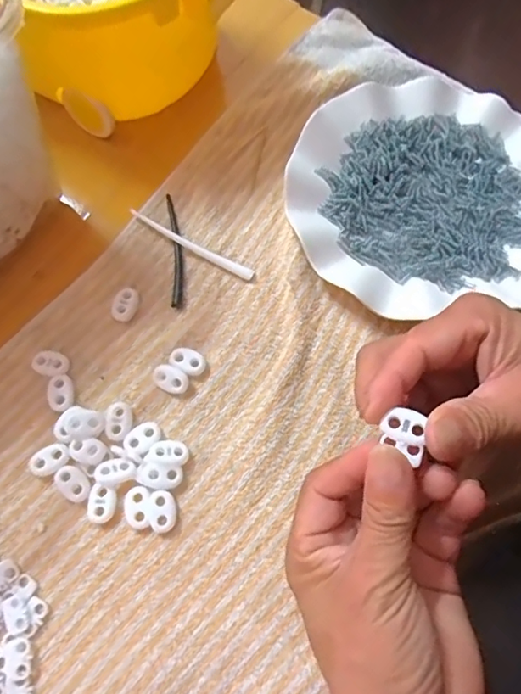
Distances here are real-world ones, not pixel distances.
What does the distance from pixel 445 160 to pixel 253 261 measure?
152 millimetres

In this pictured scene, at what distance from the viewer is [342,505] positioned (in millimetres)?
245

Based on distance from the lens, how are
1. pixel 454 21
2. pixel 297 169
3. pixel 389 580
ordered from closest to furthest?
pixel 389 580 < pixel 297 169 < pixel 454 21

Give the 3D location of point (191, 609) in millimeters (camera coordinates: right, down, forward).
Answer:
(-37, 139, 276)

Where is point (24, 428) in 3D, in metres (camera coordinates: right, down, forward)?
(-0.140, 0.048, 0.308)

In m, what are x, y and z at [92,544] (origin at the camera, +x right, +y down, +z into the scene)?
(-0.093, 0.109, 0.287)

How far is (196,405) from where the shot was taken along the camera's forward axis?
1.033 ft

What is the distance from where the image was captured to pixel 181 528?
0.954ft

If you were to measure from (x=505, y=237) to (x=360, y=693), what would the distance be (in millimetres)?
274

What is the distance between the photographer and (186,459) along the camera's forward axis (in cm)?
30.0

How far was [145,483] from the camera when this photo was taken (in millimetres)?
292

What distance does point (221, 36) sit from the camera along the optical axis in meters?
0.420

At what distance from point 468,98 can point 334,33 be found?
0.124 meters

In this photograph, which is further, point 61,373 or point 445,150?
point 445,150

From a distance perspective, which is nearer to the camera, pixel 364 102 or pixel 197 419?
pixel 197 419

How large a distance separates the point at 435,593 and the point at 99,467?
0.185 metres

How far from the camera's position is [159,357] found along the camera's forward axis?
323 millimetres

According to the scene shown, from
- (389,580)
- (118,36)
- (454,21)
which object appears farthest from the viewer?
(454,21)

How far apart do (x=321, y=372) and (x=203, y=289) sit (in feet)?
0.306

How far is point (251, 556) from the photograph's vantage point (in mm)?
285

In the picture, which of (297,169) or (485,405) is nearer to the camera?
(485,405)

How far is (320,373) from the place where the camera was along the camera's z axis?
1.052ft

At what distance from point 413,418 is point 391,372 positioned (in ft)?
0.072
